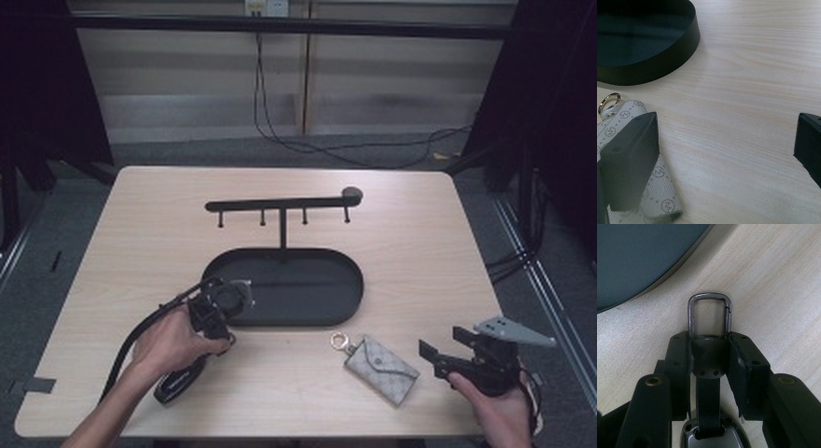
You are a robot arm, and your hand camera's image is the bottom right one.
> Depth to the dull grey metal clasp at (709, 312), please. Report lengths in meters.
The dull grey metal clasp at (709, 312) appears at a camera distance of 0.101 m.
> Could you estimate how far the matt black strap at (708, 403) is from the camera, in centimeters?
The distance from the camera to the matt black strap at (708, 403) is 8.9 cm.
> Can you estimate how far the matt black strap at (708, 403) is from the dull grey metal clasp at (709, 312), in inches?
In the real scene, the dull grey metal clasp at (709, 312) and the matt black strap at (708, 403) are separated by 1.7 in, point to point.
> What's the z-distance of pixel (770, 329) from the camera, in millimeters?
Relative to the camera, pixel (770, 329) sits at a depth of 110 mm.
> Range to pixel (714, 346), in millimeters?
Looking through the camera, pixel (714, 346) is about 87 mm away.
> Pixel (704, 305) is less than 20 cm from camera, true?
Yep.
